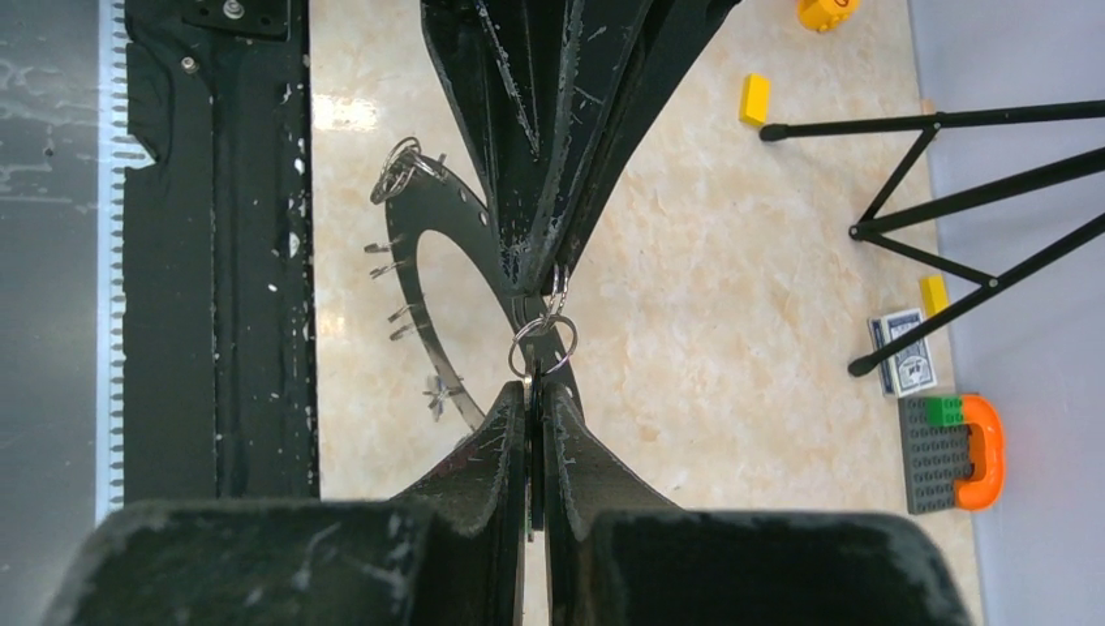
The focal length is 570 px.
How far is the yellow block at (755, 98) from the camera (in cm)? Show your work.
Actual size ~ 5.4 cm
Opposite edges: (751, 124), (759, 75)
Size in pixels = sqrt((759 - 751)**2 + (124 - 75)**2) = 50 px
Depth = focal length * actual size / size in pixels = 570 * 5.4 / 50 = 61.6 cm
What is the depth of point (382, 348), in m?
0.434
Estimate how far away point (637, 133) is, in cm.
12.7
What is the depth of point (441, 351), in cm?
44.3
